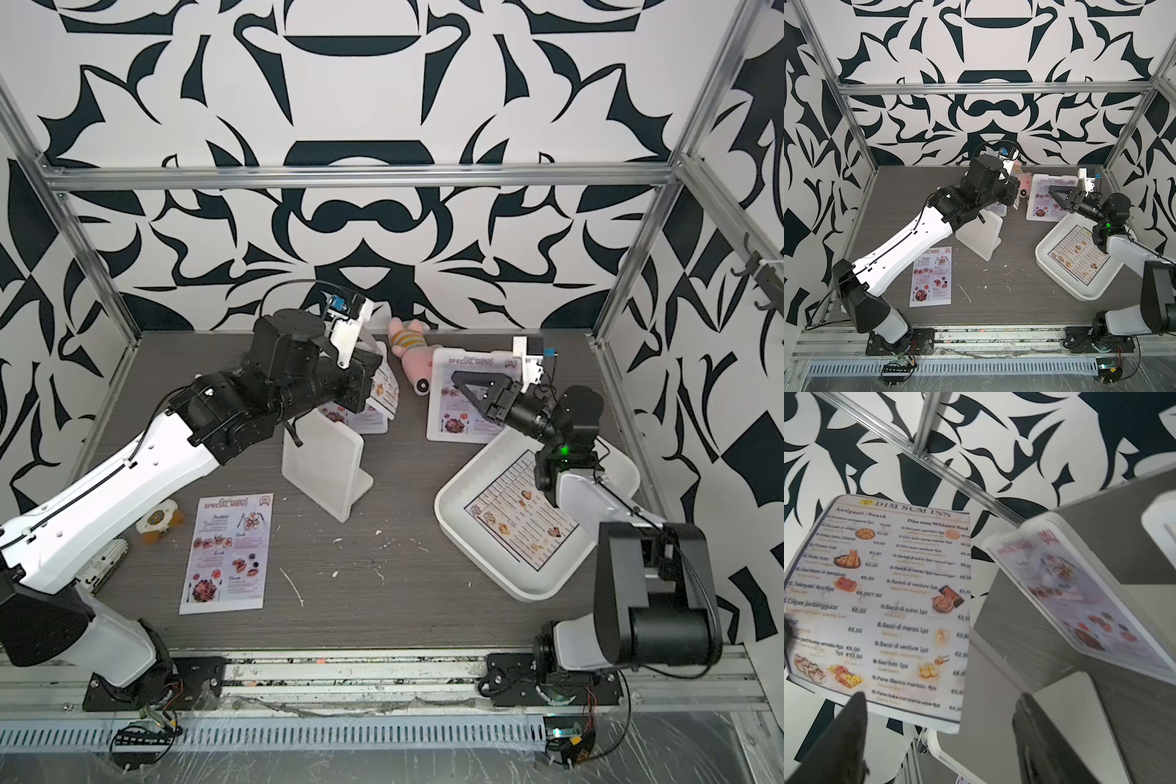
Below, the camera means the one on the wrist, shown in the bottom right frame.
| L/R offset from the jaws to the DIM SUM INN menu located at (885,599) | left: 1.9 inches |
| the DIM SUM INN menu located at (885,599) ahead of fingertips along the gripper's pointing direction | 3.9 inches |
